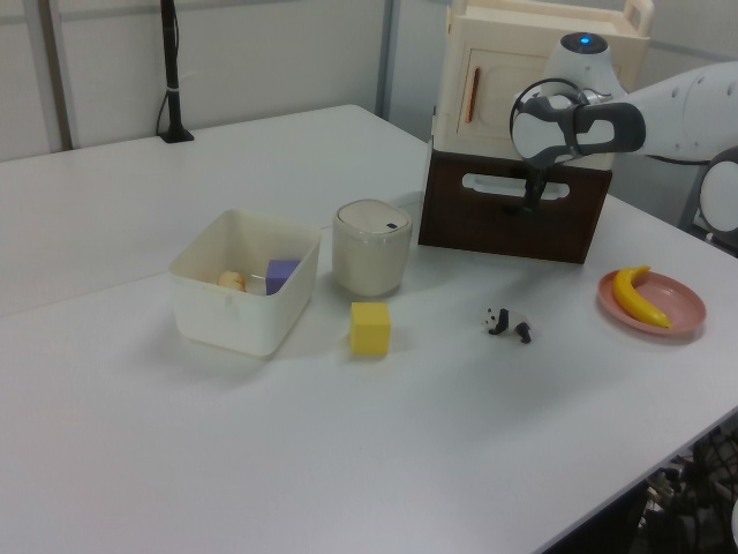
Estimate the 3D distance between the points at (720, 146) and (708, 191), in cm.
10.5
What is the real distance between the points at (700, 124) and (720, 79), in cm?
4.9
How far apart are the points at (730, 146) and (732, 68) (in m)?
0.082
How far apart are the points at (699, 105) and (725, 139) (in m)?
0.049
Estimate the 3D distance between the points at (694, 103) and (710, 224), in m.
0.159
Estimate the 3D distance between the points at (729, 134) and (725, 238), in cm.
12.8
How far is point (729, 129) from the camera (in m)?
0.736
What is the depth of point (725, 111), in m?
0.733
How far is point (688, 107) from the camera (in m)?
0.781
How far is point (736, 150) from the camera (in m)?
0.672
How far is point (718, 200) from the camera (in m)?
0.672
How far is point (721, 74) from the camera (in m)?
0.755
